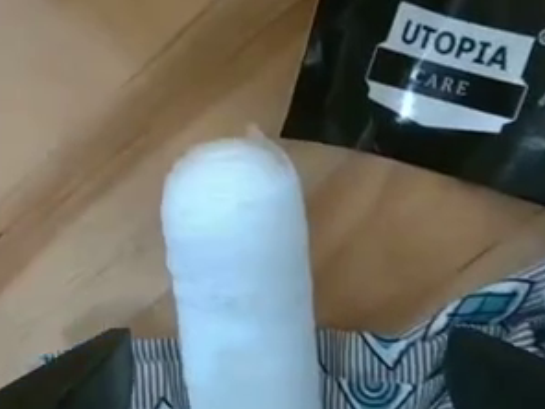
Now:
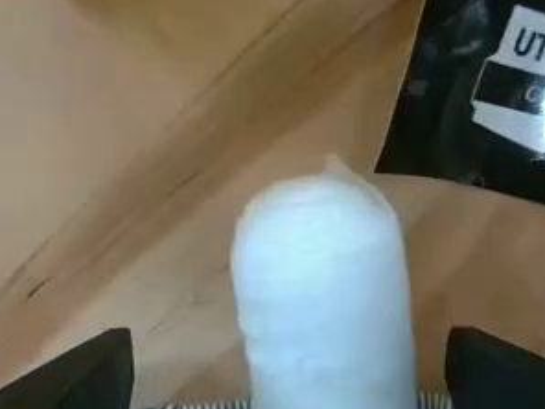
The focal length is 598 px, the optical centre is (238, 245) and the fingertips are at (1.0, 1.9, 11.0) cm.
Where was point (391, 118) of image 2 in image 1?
[293, 92]
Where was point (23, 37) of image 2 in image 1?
out of view
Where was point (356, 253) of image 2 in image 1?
[257, 200]
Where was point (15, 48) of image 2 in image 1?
out of view
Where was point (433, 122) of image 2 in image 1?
[332, 97]
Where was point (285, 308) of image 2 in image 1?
[204, 248]
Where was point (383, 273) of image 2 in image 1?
[281, 218]
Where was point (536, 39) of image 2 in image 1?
[421, 30]
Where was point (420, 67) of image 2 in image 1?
[318, 49]
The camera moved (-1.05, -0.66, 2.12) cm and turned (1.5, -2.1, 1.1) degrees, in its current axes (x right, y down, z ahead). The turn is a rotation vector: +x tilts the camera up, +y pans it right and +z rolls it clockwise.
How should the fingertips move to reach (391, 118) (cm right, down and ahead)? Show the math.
In image 1: (293, 92)
Lens distortion: small
With the camera's turn undone = (293, 92) rotated by (-1.5, 2.1, -1.1) degrees = (312, 107)
Shift in x = 312 - 391 = -79 px
Pixels from centre = 312 - 238 = 74 px
Depth = (focal length * move right - pixels from centre * move ahead) / shift = (598 * (-1.05) - 74 * 2.12) / (-79) = (-627.9 - 156.88) / (-79) = -784.78 / (-79) = 9.9 cm
Right of the camera = (x - centre x) * depth / focal length = (391 - 238) * 9.9 / 598 = 2.5 cm
Down from the camera = (y - centre y) * depth / focal length = (118 - 245) * 9.9 / 598 = -2.1 cm
From the fingertips = (right, down, depth) - fingertips = (2.5, -2.1, 9.9) - (1.0, 1.9, 11.0) = (1.5, -4.0, -1.1) cm
Between the fingers? no
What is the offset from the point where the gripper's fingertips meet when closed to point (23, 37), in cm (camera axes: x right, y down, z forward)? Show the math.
In image 1: out of view, so can't triangulate
Depth: about 11.9 cm
Right of the camera = (x - centre x) * depth / focal length = (23 - 238) * 11.9 / 598 = -4.3 cm
Down from the camera = (y - centre y) * depth / focal length = (37 - 245) * 11.9 / 598 = -4.1 cm
From the fingertips = (right, down, depth) - fingertips = (-4.3, -4.1, 11.9) - (1.0, 1.9, 11.0) = (-5.3, -6.0, 0.9) cm
Between the fingers? no
